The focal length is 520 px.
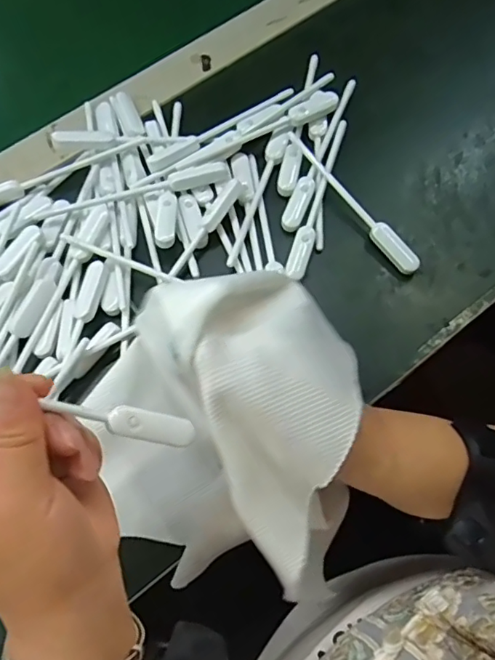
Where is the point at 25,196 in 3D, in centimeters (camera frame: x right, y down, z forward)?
(-17.0, -10.2, 40.5)

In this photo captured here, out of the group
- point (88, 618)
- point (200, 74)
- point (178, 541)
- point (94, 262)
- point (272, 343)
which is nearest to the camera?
point (88, 618)

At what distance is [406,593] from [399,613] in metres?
0.025

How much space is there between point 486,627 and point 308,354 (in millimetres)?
156

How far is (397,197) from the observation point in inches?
15.85

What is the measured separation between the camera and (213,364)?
0.838ft

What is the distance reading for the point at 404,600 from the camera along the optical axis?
0.301 metres

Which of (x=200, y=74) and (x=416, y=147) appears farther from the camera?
(x=200, y=74)

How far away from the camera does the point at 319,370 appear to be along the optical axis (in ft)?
0.918

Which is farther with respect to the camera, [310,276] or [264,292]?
[310,276]

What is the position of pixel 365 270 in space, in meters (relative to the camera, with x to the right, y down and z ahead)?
(0.088, -0.044, 0.387)

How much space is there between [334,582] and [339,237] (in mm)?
271

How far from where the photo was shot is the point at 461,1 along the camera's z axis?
481 millimetres

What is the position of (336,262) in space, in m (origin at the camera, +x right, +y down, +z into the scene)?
(0.067, -0.051, 0.390)

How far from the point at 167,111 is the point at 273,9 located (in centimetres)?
14.6

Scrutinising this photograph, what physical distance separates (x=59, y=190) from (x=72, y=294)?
0.093 meters

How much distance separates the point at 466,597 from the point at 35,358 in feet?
0.977

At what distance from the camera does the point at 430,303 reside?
1.232 feet

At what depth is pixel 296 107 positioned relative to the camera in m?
0.421

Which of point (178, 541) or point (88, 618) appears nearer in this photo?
point (88, 618)

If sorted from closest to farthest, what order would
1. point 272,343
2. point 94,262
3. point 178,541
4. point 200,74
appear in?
point 272,343
point 178,541
point 94,262
point 200,74

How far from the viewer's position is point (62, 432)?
0.228m

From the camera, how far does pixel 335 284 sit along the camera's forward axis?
0.385 metres
